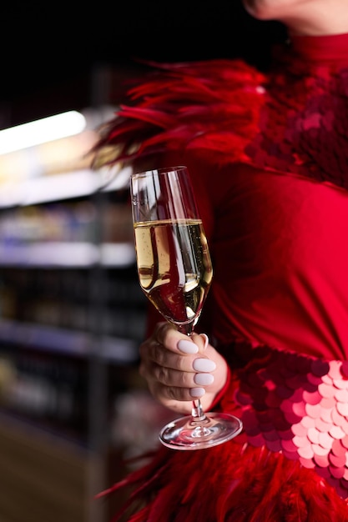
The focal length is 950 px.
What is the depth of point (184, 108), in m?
0.858
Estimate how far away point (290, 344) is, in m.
0.816
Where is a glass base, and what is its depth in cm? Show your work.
Location: (200, 431)
Edges: (159, 438), (242, 424)
Apparent size = √((242 − 159)² + (438 − 424)²) = 84 px
Actual size ≈ 6.6 cm
Distance from the camera = focal length × actual size / apparent size = 950 × 6.6 / 84 = 74.6 cm
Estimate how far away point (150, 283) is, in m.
0.719
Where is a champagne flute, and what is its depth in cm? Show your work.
Location: (175, 281)
Edges: (160, 168), (203, 446)
Apparent size = √((203 − 160)² + (446 − 168)²) = 281 px
Actual size ≈ 21.3 cm
Distance from the camera = focal length × actual size / apparent size = 950 × 21.3 / 281 = 72.0 cm
